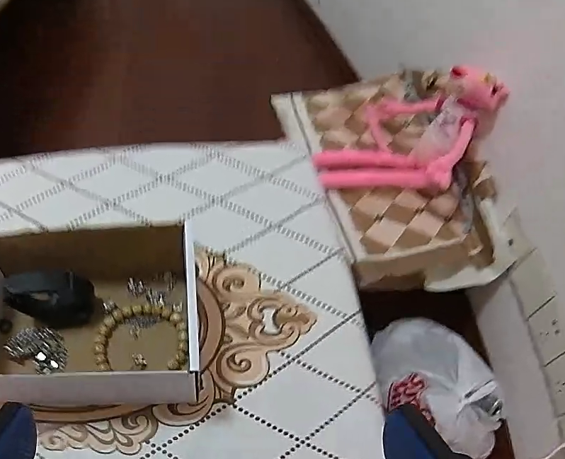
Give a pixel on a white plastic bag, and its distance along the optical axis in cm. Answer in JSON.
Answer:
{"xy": [439, 378], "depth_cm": 65.9}

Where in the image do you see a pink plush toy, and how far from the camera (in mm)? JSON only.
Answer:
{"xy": [441, 139], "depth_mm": 771}

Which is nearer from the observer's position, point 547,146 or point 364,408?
point 364,408

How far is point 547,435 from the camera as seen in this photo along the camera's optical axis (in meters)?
0.587

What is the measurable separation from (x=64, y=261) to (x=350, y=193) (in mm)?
576

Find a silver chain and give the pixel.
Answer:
(37, 347)

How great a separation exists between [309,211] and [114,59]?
1327 millimetres

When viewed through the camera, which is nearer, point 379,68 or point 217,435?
point 217,435

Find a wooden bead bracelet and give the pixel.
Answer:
(141, 339)

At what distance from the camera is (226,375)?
326 mm

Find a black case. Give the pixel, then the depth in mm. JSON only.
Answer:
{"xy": [53, 296], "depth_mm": 310}

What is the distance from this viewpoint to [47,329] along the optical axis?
32.0cm

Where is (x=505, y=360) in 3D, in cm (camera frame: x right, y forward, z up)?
(43.7, 73.5, -23.1)

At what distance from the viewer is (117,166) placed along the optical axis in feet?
1.488

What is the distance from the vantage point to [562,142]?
586 millimetres

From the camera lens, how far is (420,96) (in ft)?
2.990

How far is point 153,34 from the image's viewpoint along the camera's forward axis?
1.589 meters

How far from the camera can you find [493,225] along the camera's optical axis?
2.453ft

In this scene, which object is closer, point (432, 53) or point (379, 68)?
point (432, 53)

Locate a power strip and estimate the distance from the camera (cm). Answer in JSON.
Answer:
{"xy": [559, 349], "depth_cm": 59.3}

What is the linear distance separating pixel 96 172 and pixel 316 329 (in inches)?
11.26

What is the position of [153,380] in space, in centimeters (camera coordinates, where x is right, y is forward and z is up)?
(-8.1, 25.7, -9.6)

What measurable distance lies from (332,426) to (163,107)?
116.7cm
